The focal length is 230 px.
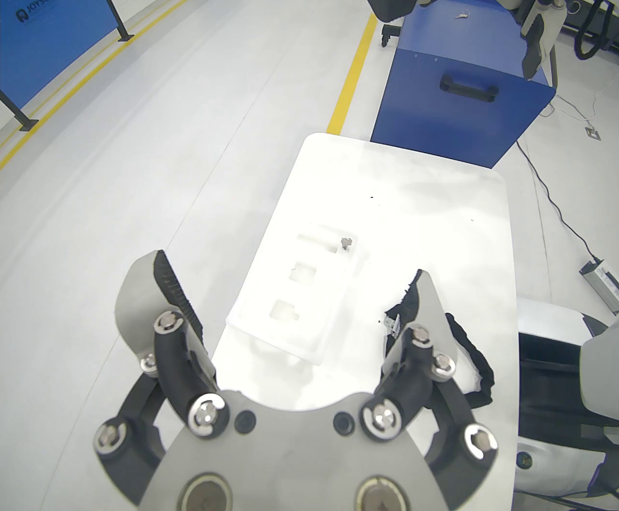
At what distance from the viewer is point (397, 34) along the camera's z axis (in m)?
2.043

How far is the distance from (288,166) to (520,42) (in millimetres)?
1120

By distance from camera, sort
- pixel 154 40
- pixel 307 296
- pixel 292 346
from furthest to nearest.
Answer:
pixel 154 40, pixel 307 296, pixel 292 346

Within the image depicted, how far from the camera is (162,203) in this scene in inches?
52.26

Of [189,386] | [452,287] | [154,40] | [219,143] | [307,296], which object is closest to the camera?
[189,386]

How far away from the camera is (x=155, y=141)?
5.103 feet

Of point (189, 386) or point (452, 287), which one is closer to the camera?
point (189, 386)

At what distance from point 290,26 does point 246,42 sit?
0.515 m

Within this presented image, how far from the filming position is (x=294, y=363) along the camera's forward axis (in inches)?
17.62

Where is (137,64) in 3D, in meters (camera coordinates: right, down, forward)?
(-1.645, -1.844, 2.021)

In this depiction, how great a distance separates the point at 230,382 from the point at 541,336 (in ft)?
3.026

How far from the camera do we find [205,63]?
199.5 cm

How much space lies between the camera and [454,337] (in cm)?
46.7

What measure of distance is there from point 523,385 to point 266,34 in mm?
3232

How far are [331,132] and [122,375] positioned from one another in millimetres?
1820

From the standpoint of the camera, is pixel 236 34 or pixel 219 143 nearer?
pixel 219 143

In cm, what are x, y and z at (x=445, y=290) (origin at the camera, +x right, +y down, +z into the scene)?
(30.4, 7.8, 52.5)

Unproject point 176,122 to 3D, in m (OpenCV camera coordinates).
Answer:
(-0.983, -0.986, 1.638)

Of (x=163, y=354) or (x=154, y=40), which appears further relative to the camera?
(x=154, y=40)

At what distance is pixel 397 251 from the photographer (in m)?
0.566

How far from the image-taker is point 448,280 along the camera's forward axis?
21.10 inches

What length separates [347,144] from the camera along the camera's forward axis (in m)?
0.723

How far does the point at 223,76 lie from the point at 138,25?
187.0 cm
